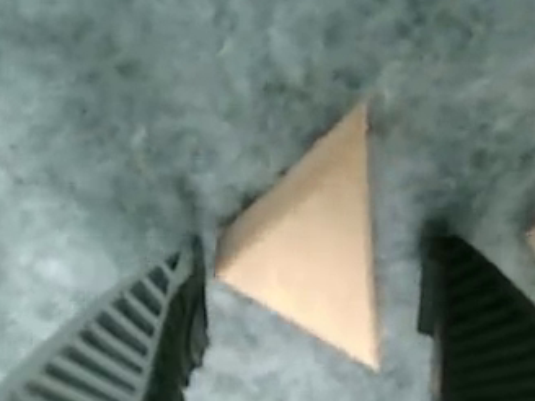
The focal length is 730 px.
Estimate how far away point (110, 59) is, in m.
0.109
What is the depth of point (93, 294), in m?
0.127
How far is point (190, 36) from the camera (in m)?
0.107
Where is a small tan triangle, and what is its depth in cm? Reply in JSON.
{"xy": [318, 232], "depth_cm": 11.5}
